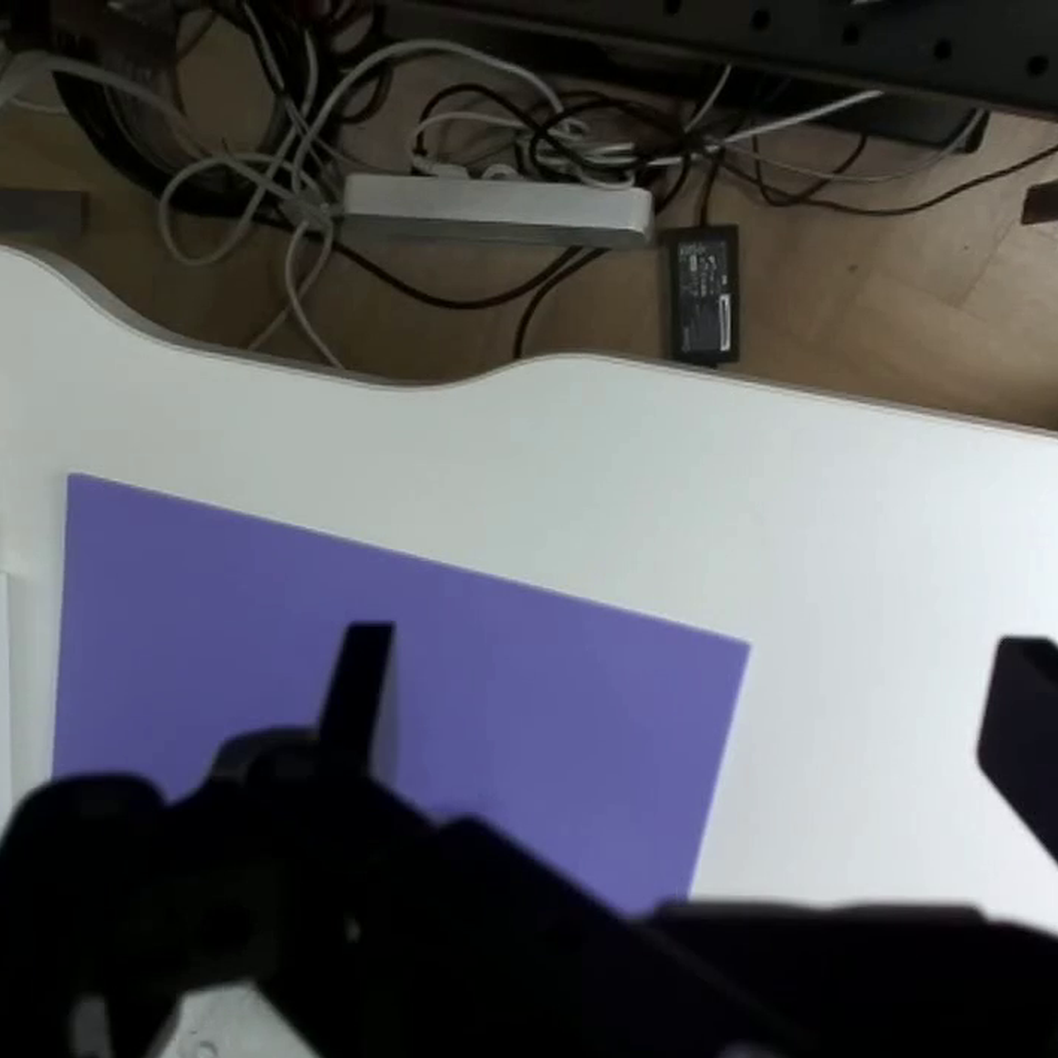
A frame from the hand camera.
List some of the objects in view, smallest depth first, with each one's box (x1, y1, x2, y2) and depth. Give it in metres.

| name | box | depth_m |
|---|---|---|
| purple sheet | [54, 475, 748, 913] | 0.498 |
| black power adapter | [661, 225, 740, 369] | 1.318 |
| white power strip | [343, 173, 655, 249] | 1.321 |

